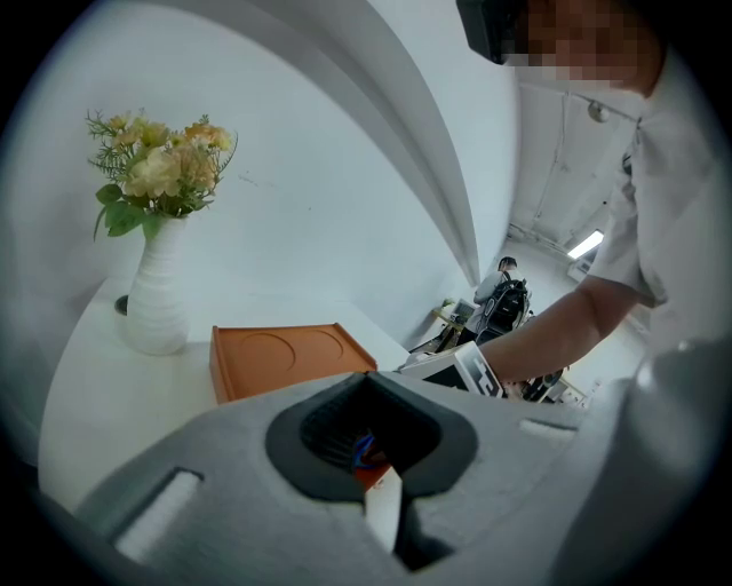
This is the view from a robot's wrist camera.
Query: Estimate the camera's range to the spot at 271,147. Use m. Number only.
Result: 0.290
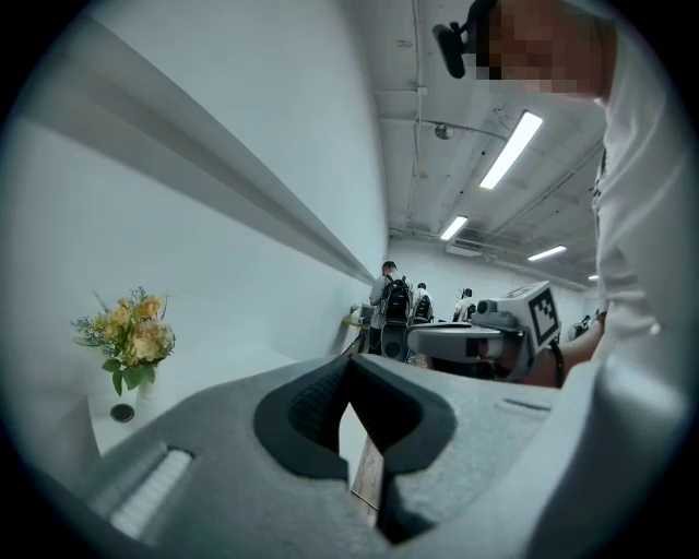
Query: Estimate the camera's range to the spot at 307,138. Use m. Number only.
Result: 0.529
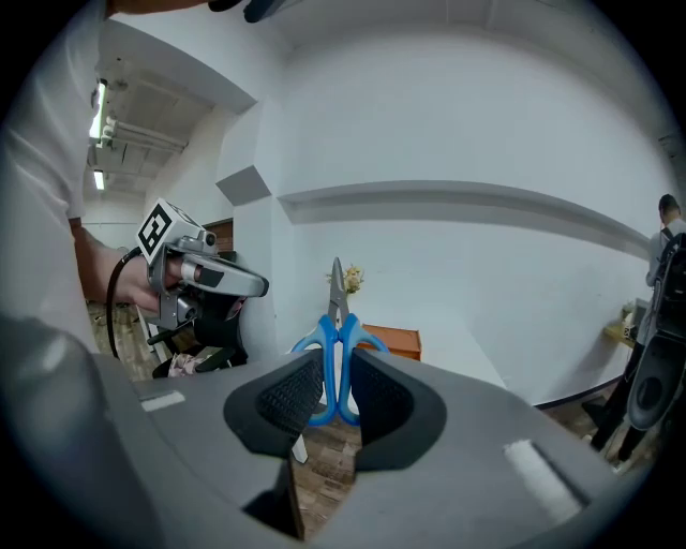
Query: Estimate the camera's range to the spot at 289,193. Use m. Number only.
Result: 0.848
